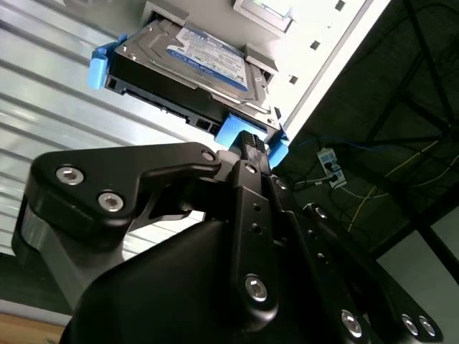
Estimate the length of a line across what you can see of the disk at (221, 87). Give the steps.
True span ≈ 9.8 cm
Edge pixels: (122, 44), (275, 111)
Apparent span = √((275 − 122)² + (111 − 44)²) = 167 px
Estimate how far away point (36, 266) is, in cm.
8.0
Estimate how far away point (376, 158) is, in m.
1.332
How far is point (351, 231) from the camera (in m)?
1.608
